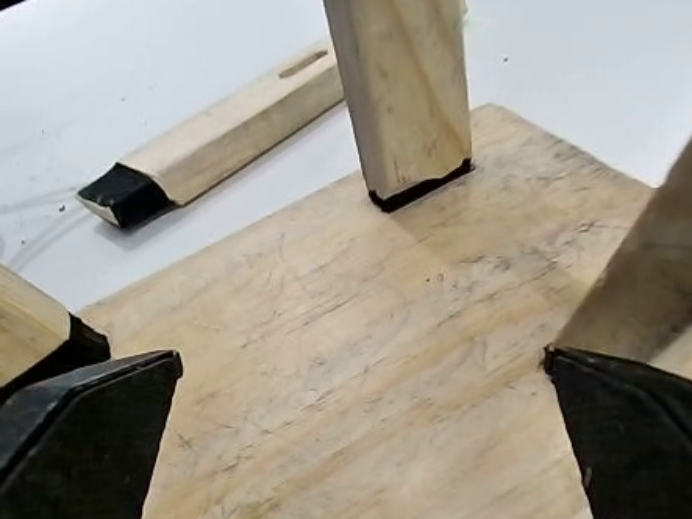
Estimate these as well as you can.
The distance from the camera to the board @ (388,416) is 0.118 m.
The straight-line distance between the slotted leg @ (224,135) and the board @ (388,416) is 0.169 m.
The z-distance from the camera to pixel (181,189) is 0.239 m.
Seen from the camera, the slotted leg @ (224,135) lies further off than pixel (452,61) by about 0.067 m.
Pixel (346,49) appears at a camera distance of 0.165 m.
